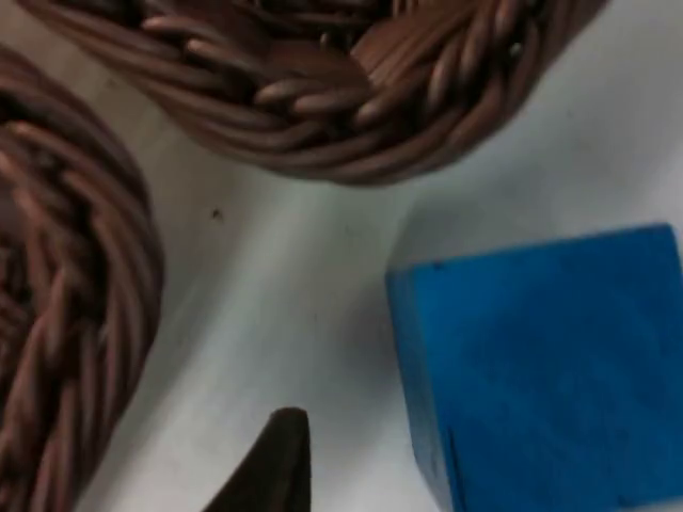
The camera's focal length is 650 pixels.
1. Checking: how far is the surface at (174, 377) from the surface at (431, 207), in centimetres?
Roughly 7.7 centimetres in a straight line.
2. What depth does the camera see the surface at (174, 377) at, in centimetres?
Around 16.2 centimetres.
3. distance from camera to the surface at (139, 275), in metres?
Roughly 0.097 metres.
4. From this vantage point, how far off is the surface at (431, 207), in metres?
Maybe 0.166 metres.
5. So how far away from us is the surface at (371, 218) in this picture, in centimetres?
The camera is 16.5 centimetres from the surface at (371, 218).
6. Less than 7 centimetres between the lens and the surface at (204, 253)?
no
